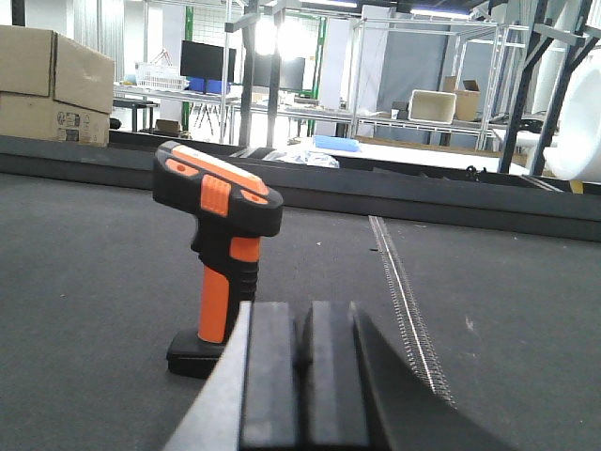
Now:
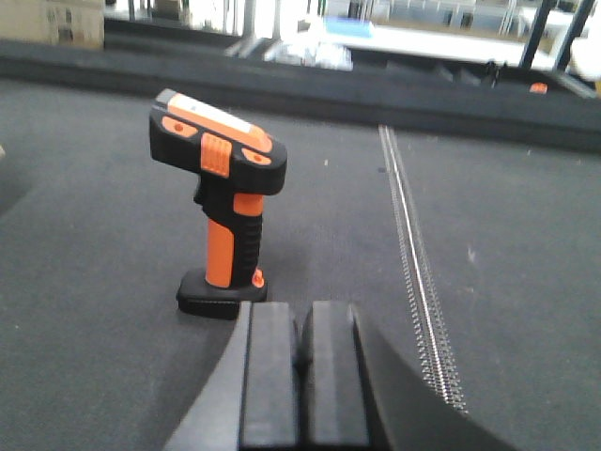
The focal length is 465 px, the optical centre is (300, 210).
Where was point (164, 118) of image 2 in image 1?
[168, 160]
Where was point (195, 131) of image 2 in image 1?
[197, 172]
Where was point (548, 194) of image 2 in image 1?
[540, 273]
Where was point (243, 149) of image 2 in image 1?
[242, 190]
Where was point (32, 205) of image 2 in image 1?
[24, 276]
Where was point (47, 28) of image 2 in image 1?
[56, 130]
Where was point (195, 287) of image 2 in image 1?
[187, 343]
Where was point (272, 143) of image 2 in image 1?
[269, 189]
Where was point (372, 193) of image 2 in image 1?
[365, 269]
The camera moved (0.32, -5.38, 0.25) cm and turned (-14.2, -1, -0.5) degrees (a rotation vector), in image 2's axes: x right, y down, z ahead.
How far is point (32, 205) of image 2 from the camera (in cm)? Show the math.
Same point in image 1: (24, 276)
Lens distortion: small
Without the rotation = (24, 276) rotated by (14.2, 1, 0.5) degrees = (36, 158)
Disparity in y = 158 - 205 = -47 px
Pixels from centre = 158 - 210 = -52 px
Depth = (focal length * move down - pixels from centre * move ahead) / disparity = (465 * (-5.38) - (-52) * 0.25) / (-47) = (-2501.7 - (-13)) / (-47) = -2488.7 / (-47) = 53.0 cm
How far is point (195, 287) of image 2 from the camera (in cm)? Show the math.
Same point in image 1: (187, 343)
Lens distortion: small
Without the rotation = (187, 343) rotated by (14.2, 1, 0.5) degrees = (199, 223)
Disparity in y = 223 - 287 = -64 px
Pixels from centre = 223 - 210 = 13 px
Depth = (focal length * move down - pixels from centre * move ahead) / disparity = (465 * (-5.38) - 13 * 0.25) / (-64) = (-2501.7 - 3.25) / (-64) = -2504.95 / (-64) = 39.1 cm
